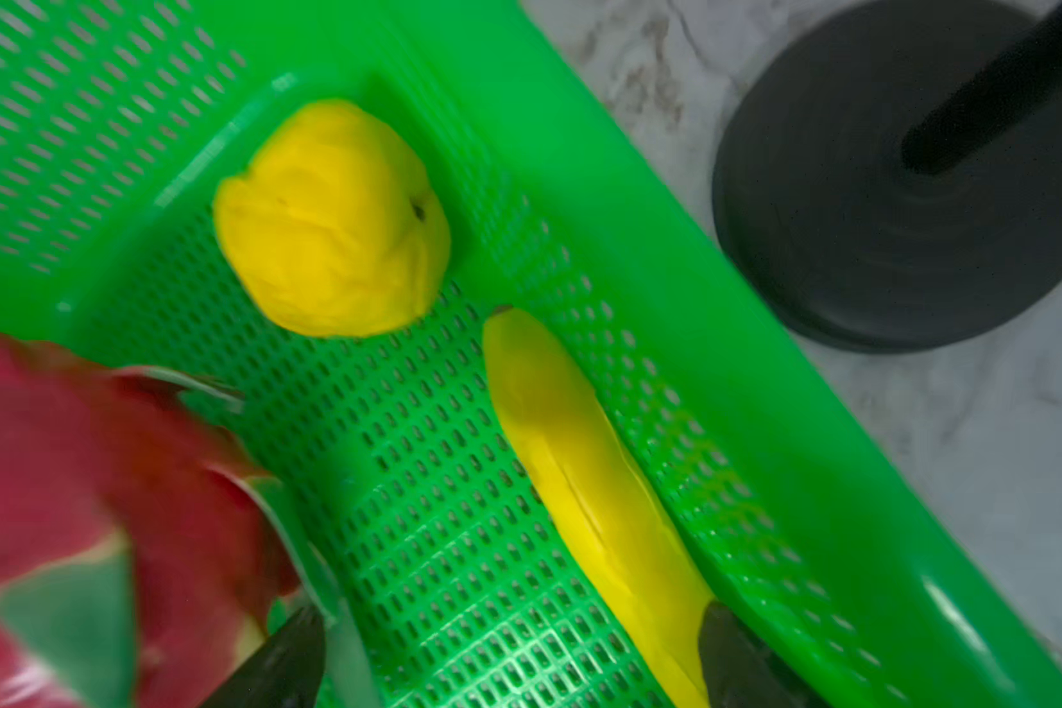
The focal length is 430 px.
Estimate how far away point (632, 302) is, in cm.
8.4
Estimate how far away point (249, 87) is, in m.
0.192
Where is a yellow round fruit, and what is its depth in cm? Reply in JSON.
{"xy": [334, 220], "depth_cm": 13.0}
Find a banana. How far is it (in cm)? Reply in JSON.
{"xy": [593, 493], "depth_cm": 13.6}
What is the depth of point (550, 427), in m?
0.137
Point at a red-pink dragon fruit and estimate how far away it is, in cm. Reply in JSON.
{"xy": [40, 533], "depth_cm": 10.4}
